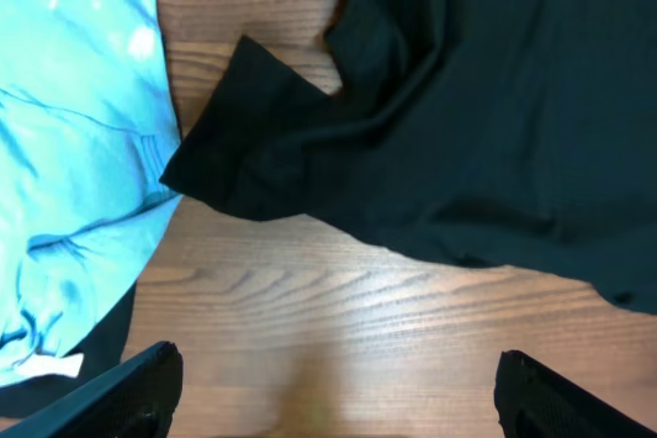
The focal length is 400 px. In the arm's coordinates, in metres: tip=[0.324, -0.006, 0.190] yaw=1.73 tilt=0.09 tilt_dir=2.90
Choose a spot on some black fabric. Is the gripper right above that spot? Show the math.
Black fabric: at (15, 401)
Spot straight below the gripper: (332, 181)
Offset right in the image ≈ -0.275 m
Offset up in the image ≈ -0.205 m
Image right, in the arm's axes = (cos(yaw), sin(yaw)) = (cos(1.73), sin(1.73)) = (-0.159, 0.987)
Image up, in the arm's axes = (-sin(yaw), cos(yaw)) = (-0.987, -0.159)
Move = offset right * image right + offset up * image up = -0.275 * (-0.159, 0.987) + (-0.205) * (-0.987, -0.159) = (0.246, -0.239) m
New position = tip + move = (0.324, -0.006) + (0.246, -0.239) = (0.570, -0.245) m
Length of the move = sqrt(0.246^2 + (-0.239)^2) = 0.343 m
Lined up (within 0.02 m)? 0.343 >= 0.02, so no
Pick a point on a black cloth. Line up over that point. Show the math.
Black cloth: at (519, 142)
Spot straight below the gripper: (332, 181)
Offset right in the image ≈ 0.129 m
Offset up in the image ≈ 0.018 m
Image right, in the arm's axes = (cos(yaw), sin(yaw)) = (cos(1.73), sin(1.73)) = (-0.159, 0.987)
Image up, in the arm's axes = (-sin(yaw), cos(yaw)) = (-0.987, -0.159)
Move = offset right * image right + offset up * image up = 0.129 * (-0.159, 0.987) + 0.018 * (-0.987, -0.159) = (-0.038, 0.124) m
New position = tip + move = (0.324, -0.006) + (-0.038, 0.124) = (0.286, 0.118) m
Length of the move = sqrt((-0.038)^2 + 0.124^2) = 0.130 m
Lined up before the move (within 0.02 m)? 0.130 >= 0.02, so no
